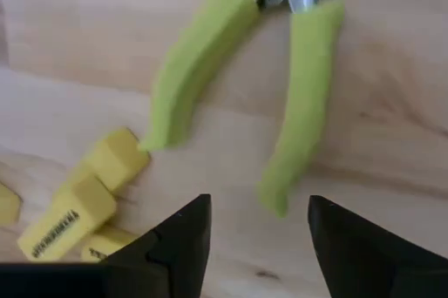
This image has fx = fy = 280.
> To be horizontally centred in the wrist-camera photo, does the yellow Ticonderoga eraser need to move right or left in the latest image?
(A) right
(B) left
(A)
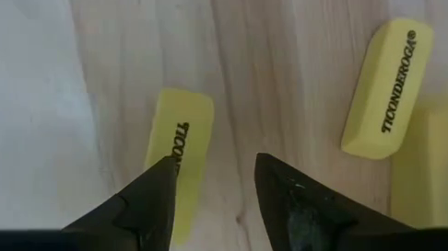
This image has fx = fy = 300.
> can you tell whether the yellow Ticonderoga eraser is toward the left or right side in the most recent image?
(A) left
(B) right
(B)
